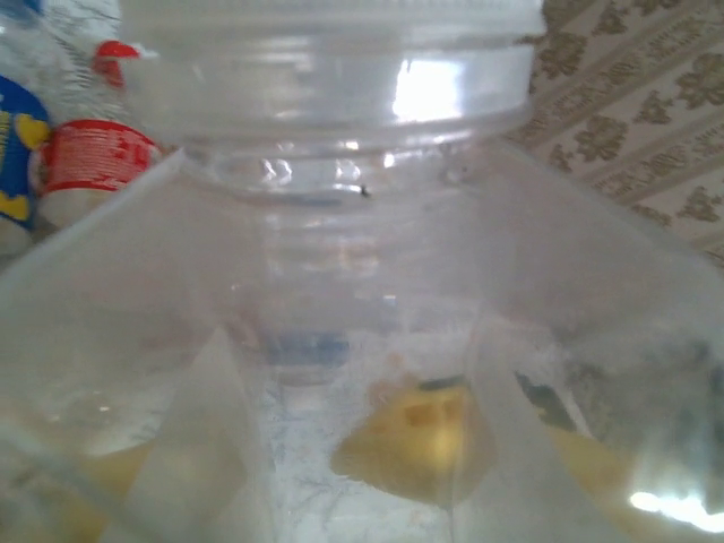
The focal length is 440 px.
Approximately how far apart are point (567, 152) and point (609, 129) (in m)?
0.062

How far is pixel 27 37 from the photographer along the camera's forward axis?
0.968 ft

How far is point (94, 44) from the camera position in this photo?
0.327 metres

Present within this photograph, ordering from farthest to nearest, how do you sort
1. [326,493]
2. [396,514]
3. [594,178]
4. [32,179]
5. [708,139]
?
1. [594,178]
2. [708,139]
3. [396,514]
4. [326,493]
5. [32,179]

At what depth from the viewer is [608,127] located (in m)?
0.617

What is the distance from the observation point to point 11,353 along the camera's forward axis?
162 millimetres

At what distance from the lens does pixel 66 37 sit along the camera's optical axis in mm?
314

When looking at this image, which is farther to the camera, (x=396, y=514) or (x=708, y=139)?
(x=708, y=139)

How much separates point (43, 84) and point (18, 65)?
0.053ft

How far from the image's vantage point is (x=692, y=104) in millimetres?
549

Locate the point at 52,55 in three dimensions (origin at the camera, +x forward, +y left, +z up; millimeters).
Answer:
(303, 218, 150)

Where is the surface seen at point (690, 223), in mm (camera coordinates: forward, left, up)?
(563, -419, 63)

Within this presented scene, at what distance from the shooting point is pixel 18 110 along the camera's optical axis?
22.3 cm

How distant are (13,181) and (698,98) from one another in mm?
696

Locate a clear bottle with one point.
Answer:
(339, 225)

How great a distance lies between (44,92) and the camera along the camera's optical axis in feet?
0.953

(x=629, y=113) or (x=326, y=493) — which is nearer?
(x=326, y=493)

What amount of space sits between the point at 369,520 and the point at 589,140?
581 mm
